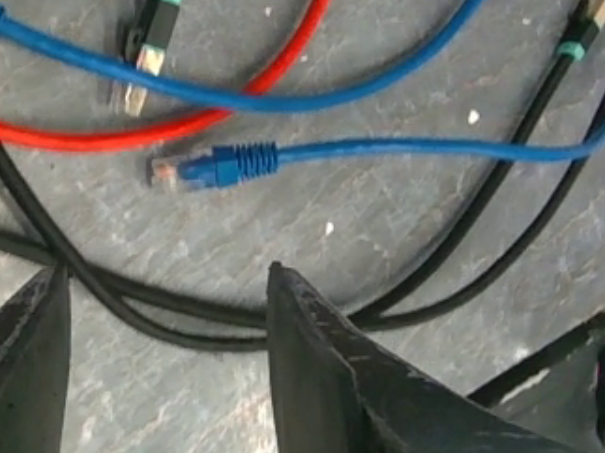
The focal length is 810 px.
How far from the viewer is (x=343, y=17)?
32.3 cm

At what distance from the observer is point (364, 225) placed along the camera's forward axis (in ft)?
1.186

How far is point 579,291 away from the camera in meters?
0.504

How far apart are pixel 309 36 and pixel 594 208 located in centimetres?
25.6

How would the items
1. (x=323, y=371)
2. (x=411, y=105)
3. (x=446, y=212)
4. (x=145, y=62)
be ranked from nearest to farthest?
(x=323, y=371) → (x=145, y=62) → (x=411, y=105) → (x=446, y=212)

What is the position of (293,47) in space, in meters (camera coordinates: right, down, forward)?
(-0.004, -0.066, 0.301)

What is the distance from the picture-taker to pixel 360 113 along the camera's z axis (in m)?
0.342

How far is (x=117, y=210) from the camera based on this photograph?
27.3 centimetres

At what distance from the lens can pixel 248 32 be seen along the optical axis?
0.961 feet

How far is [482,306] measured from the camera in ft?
1.438

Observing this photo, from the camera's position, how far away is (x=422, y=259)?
39.5 centimetres

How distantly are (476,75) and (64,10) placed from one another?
0.696 ft

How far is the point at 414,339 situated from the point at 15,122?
0.766ft

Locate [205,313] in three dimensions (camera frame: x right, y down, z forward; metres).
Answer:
(-0.038, 0.033, 0.306)

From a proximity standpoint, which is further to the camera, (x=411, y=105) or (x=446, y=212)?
(x=446, y=212)

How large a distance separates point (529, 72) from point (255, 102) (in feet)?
0.617

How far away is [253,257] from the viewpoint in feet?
1.057

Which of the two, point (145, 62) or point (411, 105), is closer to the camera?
point (145, 62)

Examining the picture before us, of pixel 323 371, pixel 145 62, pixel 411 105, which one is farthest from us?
pixel 411 105

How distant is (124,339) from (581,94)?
0.944ft

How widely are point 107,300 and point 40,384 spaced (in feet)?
0.556

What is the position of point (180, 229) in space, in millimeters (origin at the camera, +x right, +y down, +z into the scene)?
(-45, 1, 294)
